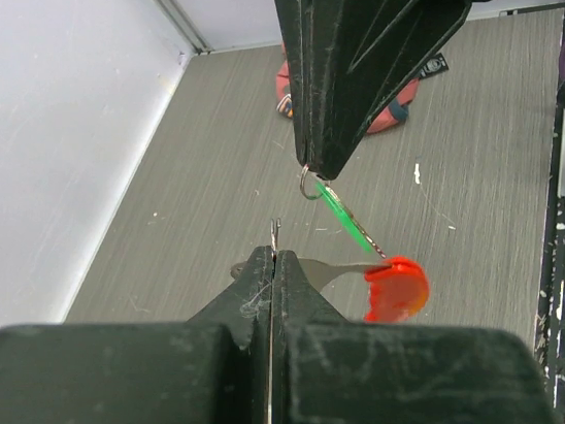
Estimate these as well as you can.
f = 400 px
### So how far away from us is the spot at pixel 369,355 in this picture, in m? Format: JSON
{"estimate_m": 0.034}

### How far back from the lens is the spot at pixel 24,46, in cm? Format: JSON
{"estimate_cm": 63.8}

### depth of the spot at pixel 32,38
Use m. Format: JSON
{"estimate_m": 0.647}

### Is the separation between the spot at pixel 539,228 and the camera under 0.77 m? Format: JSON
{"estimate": true}

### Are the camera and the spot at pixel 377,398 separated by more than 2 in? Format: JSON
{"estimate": false}

